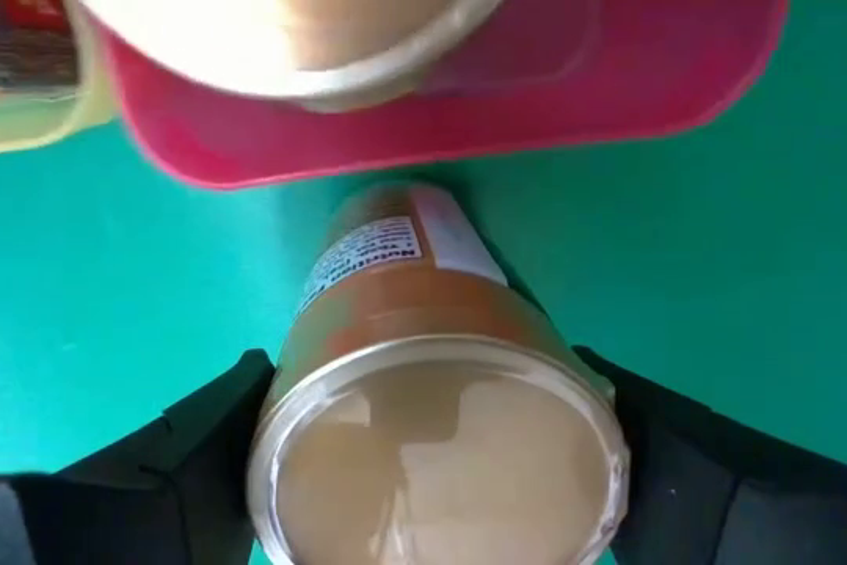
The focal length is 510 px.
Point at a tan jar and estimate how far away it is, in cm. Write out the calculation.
Location: (435, 457)
Edges: (276, 374), (596, 374)
Apparent span = 596 - 276 = 320 px
Physical span: about 5.0 cm
Depth = focal length * physical span / apparent span = 510 * 5.0 / 320 = 8.0 cm
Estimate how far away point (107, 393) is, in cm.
21.6
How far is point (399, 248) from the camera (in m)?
0.105
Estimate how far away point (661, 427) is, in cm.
7.0
